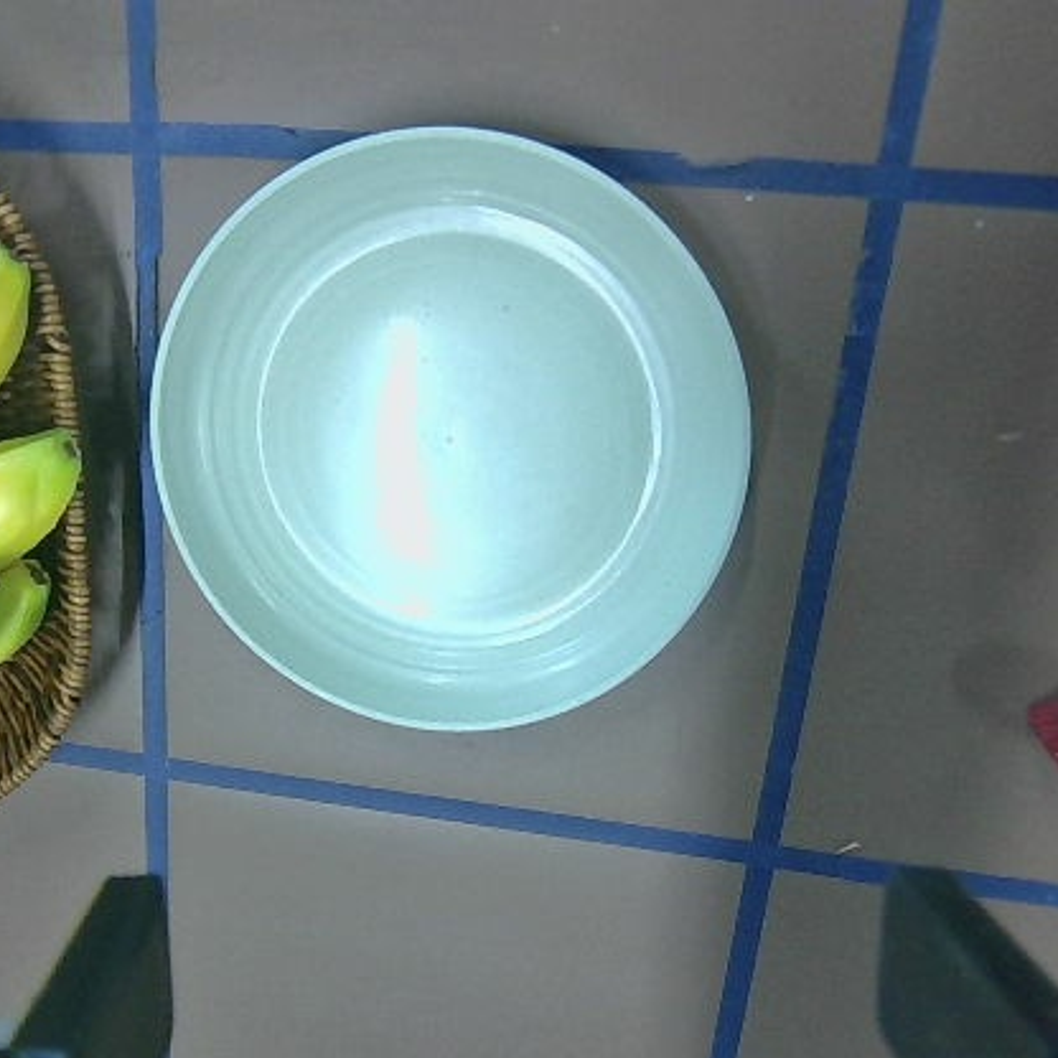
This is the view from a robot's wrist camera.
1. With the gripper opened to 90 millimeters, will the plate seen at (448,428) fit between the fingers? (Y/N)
N
